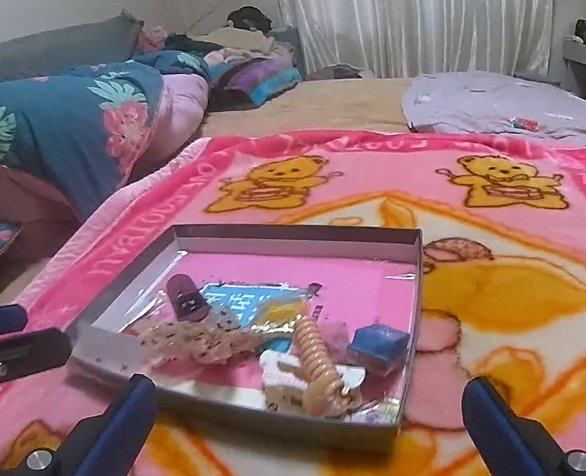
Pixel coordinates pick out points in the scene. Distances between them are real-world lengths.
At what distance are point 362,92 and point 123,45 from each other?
1.382 meters

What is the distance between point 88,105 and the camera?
1.897 feet

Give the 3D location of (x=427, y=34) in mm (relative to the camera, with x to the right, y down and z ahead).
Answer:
(923, -1461, 2279)

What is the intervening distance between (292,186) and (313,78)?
198.3 centimetres

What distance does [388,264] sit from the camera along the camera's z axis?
1.252 ft

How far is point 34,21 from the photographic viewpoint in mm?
1354

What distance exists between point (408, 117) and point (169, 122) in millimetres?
587

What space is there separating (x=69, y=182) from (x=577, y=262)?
72.6 centimetres

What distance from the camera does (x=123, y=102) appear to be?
0.646 metres

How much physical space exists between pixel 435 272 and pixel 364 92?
1.089 metres

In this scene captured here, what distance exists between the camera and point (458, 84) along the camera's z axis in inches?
51.13

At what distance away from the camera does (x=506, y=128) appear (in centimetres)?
72.2

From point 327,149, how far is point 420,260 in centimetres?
43.9

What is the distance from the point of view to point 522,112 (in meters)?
0.845

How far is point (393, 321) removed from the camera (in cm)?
30.8

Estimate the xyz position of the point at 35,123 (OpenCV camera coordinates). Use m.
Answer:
(-0.416, -0.197, 0.490)

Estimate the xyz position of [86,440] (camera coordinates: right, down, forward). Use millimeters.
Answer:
(-50, 47, 71)

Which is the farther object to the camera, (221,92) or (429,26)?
(429,26)

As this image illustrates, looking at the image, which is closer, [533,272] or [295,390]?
[295,390]

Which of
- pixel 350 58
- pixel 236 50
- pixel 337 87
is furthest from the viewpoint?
pixel 350 58

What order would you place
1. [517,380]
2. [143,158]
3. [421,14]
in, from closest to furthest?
[517,380]
[143,158]
[421,14]

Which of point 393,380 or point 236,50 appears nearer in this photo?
point 393,380

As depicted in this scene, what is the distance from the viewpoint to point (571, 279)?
1.018 feet
